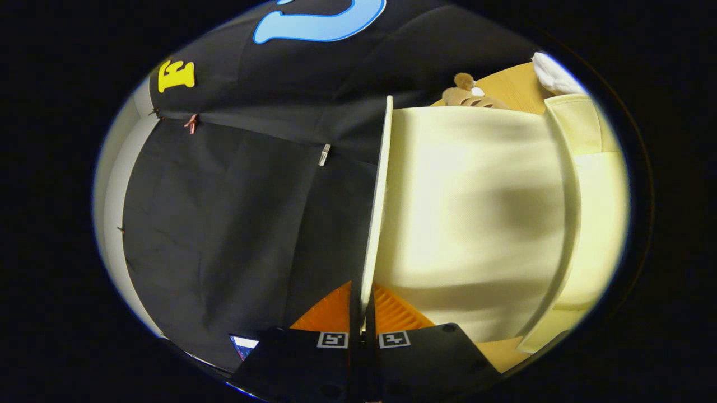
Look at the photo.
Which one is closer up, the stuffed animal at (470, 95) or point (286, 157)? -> the stuffed animal at (470, 95)
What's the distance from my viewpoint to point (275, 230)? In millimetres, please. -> 636 millimetres
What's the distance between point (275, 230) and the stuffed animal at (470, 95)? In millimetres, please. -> 802 millimetres
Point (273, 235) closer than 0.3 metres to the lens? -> no
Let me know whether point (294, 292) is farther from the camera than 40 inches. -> no
